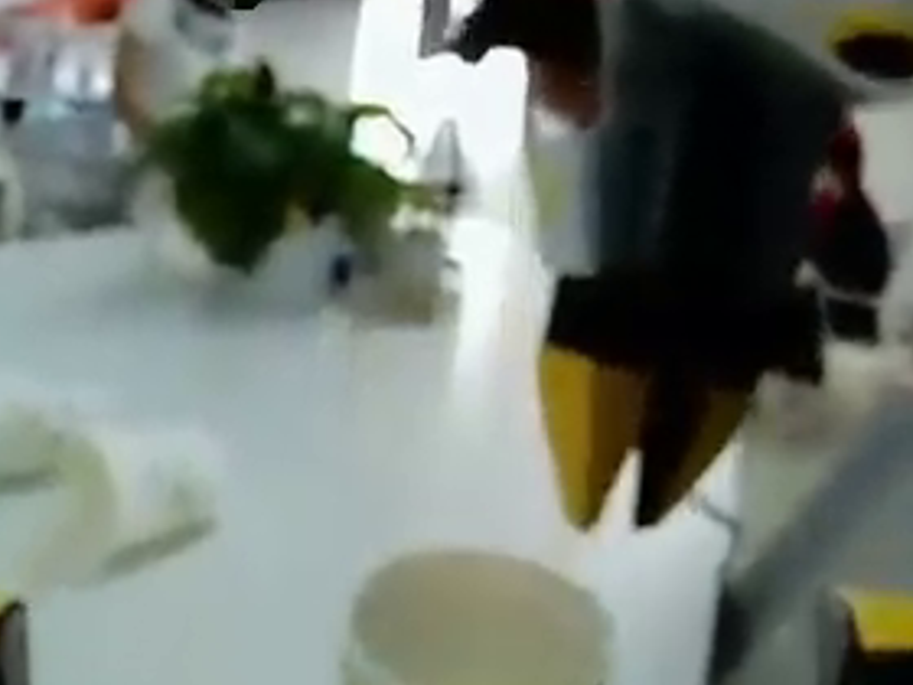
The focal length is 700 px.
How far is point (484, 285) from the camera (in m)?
1.18
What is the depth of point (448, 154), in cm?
248.5
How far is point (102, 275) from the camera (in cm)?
97.1
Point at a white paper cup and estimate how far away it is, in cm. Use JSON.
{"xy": [474, 667], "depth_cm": 18.8}
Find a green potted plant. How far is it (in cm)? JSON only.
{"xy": [255, 161], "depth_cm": 76.3}
